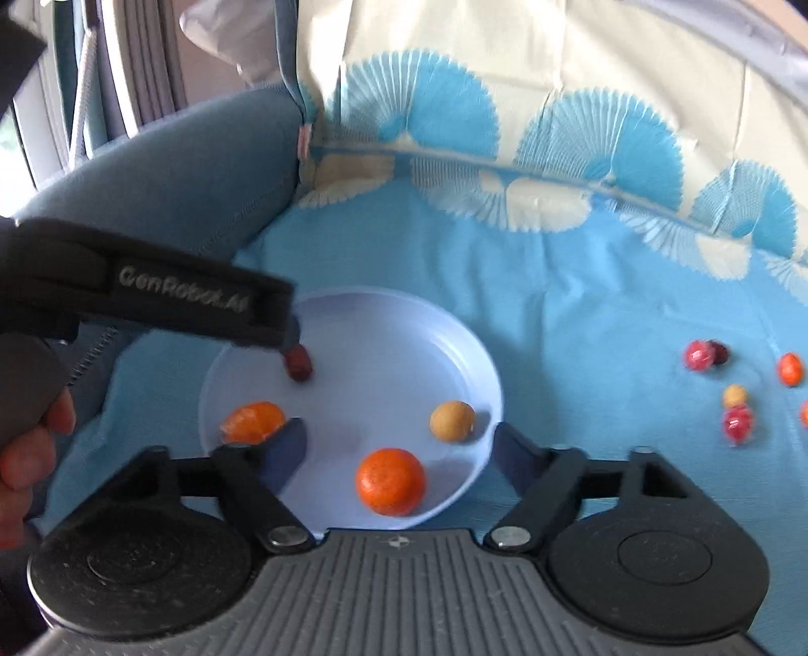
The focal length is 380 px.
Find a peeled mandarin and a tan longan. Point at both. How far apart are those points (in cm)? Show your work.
Peeled mandarin: pixel (253, 422), depth ~ 21.2 cm
Tan longan: pixel (452, 420), depth ~ 22.4 cm
Difference across the image ~ 12.0 cm
Depth difference = 22.4 - 21.2 = 1.2 cm
Straight-line distance = sqrt(difference across the image**2 + depth difference**2) = sqrt(12.0**2 + 1.2**2) = 12.1 cm
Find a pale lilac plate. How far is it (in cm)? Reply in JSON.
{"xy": [404, 328], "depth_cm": 29.4}
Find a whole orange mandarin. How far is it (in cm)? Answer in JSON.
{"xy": [390, 481], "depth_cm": 18.9}
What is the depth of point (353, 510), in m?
0.197
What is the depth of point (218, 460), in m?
0.083
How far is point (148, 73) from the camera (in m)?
0.566
